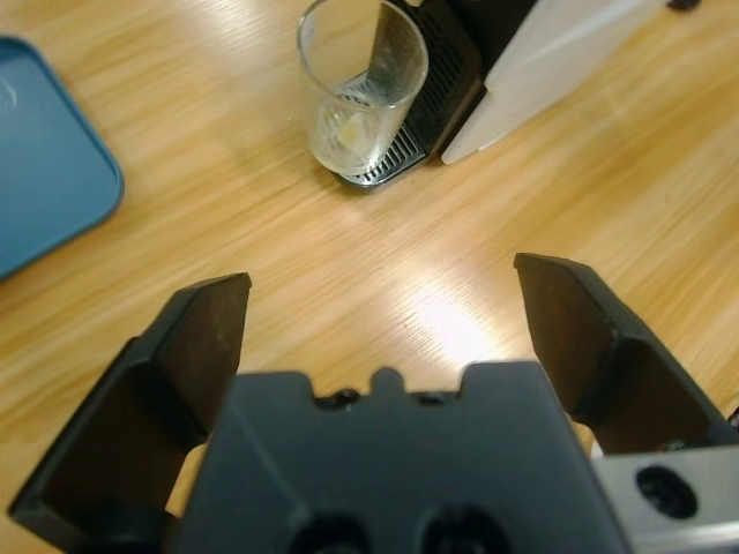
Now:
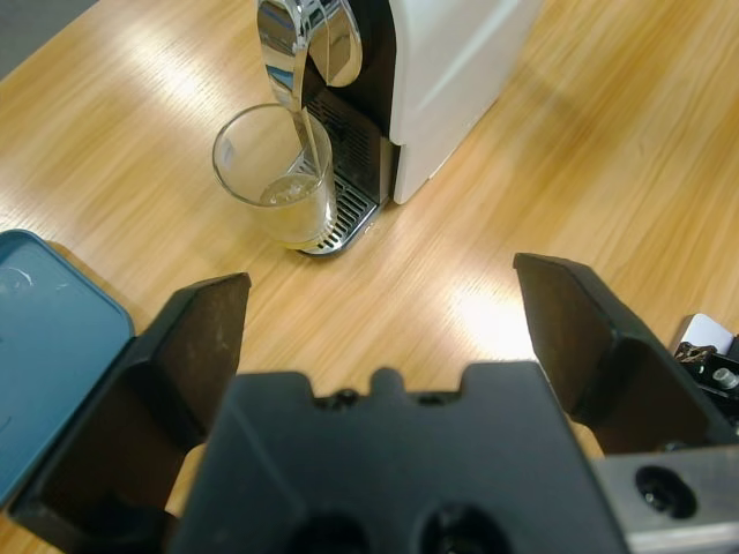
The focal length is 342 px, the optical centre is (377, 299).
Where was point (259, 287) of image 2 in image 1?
[274, 198]
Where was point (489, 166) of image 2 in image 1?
[535, 161]
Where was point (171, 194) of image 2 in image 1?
[207, 61]
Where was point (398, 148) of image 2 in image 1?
[483, 95]
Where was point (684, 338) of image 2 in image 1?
hidden
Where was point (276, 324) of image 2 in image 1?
[283, 241]
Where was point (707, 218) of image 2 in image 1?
[699, 280]
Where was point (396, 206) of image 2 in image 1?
[440, 164]
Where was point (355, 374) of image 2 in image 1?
[350, 317]
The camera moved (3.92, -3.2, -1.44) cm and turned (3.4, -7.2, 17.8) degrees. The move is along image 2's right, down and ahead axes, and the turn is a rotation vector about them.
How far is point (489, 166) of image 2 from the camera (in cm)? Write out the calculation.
Same point in image 1: (535, 161)
Lens distortion: small
With the camera's turn undone = (535, 161) rotated by (-3.4, 7.2, -17.8) degrees = (535, 127)
Disparity in x = 535 - 489 = 46 px
Pixels from centre = 535 - 377 = 158 px
Depth = (focal length × move right - pixels from centre × move ahead) / disparity = (342 × 3.92 - 158 × (-1.44)) / 46 = (1340.64 - (-227.52)) / 46 = 1568.16 / 46 = 34.1 cm
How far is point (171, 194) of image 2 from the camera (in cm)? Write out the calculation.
Same point in image 1: (207, 61)
Lens distortion: small
With the camera's turn undone = (207, 61) rotated by (-3.4, 7.2, -17.8) degrees = (207, 153)
Disparity in y = 153 - 194 = -41 px
Pixels from centre = 153 - 299 = -146 px
Depth = (focal length × move down - pixels from centre × move ahead) / disparity = (342 × (-3.2) - (-146) × (-1.44)) / (-41) = (-1094.4 - 210.24) / (-41) = -1304.64 / (-41) = 31.8 cm
